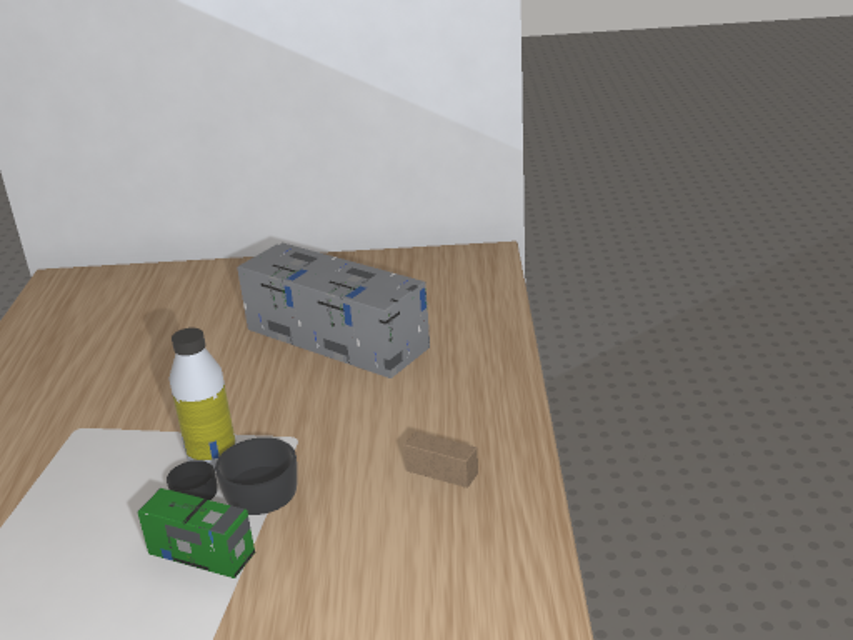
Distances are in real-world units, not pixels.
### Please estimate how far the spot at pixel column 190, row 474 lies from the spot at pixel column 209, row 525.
approximately 14.6 centimeters

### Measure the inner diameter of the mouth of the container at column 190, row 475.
approximately 4.4 centimeters

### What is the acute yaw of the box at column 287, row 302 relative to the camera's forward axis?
approximately 53 degrees

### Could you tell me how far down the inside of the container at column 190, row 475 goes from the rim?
approximately 1.7 centimeters

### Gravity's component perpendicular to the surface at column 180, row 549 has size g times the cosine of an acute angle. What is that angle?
approximately 90 degrees

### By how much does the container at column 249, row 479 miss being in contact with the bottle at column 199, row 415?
approximately 1.9 centimeters

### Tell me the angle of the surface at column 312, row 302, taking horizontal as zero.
approximately 90 degrees

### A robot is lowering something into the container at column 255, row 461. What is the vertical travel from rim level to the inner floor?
approximately 3.0 centimeters

